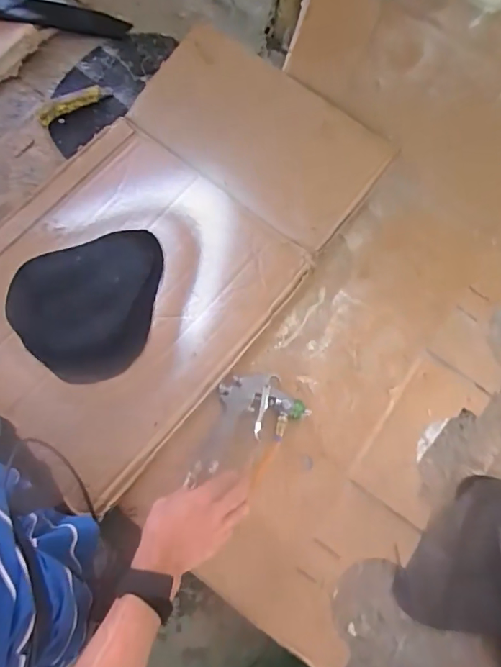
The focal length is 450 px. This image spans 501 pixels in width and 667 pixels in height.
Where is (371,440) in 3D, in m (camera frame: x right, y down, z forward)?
(0.181, 0.162, 0.703)

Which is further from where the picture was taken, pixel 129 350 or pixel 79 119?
pixel 79 119

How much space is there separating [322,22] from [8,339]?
2.440 feet

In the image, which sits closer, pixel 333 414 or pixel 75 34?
pixel 333 414

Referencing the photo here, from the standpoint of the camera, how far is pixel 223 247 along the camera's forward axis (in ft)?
2.581

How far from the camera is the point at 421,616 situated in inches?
25.85

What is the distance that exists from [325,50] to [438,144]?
254mm

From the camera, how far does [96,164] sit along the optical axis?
0.826 metres

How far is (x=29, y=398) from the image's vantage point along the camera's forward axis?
27.68 inches

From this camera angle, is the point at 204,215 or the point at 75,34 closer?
the point at 204,215

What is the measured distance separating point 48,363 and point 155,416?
0.652 ft

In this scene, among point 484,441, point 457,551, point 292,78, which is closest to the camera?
point 457,551

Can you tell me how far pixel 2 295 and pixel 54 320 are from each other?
0.104 metres

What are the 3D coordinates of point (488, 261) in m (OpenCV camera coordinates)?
(0.412, -0.126, 0.817)

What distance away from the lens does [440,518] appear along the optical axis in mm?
690

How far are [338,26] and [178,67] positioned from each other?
31.5 cm

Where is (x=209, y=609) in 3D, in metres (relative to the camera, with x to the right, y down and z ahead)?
(-0.121, 0.802, 1.327)

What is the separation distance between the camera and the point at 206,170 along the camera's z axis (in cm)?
83.0

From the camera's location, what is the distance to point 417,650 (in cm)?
65.3

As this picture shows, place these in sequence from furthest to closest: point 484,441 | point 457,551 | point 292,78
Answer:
1. point 292,78
2. point 484,441
3. point 457,551

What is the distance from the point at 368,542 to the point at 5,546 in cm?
47.7

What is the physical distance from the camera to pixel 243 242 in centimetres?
79.0

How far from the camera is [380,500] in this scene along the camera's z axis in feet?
2.216
